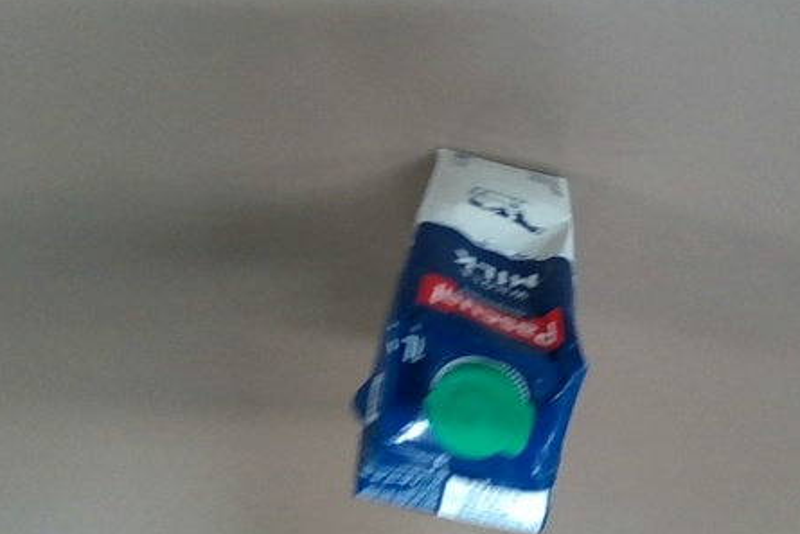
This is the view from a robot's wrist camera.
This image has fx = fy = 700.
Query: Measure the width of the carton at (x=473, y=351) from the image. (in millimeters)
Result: 74 millimeters
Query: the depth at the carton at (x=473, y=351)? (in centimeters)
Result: Roughly 23.9 centimeters.
